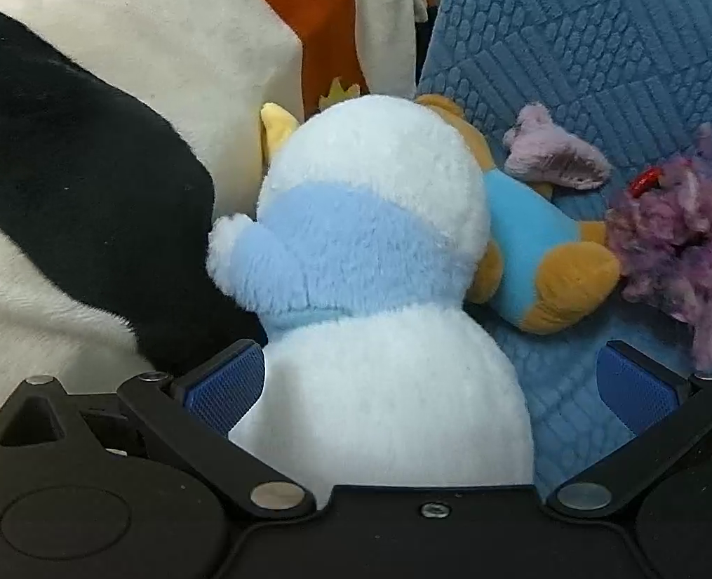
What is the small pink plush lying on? The blue textured fabric
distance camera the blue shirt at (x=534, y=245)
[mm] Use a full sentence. Seen from the camera, the blue shirt at (x=534, y=245) lies at a depth of 286 mm.
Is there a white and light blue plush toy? Yes, there is.
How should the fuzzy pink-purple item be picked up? Grip it gently around its middle so its loose strands don't snag or pull out.
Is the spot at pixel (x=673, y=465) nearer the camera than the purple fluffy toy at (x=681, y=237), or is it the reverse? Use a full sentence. Checking the spot at pixel (x=673, y=465) against the purple fluffy toy at (x=681, y=237), the one with less depth is the spot at pixel (x=673, y=465).
